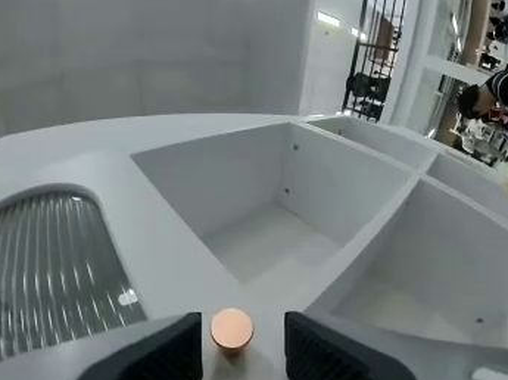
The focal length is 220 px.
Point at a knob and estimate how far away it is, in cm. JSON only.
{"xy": [231, 329], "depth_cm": 8.0}
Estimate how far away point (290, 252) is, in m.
0.511
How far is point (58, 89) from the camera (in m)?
2.738
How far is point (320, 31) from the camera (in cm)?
428.0
